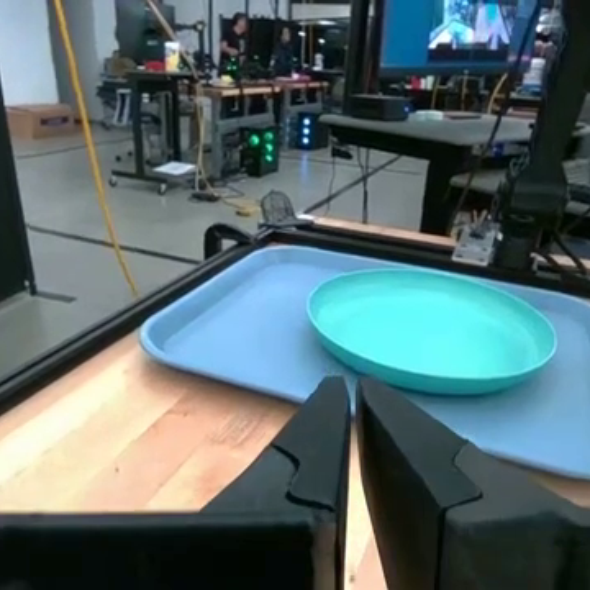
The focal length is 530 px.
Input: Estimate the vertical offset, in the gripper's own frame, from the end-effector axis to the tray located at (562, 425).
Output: 19.2 cm down
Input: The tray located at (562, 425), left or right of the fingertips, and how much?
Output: 21.0 cm right
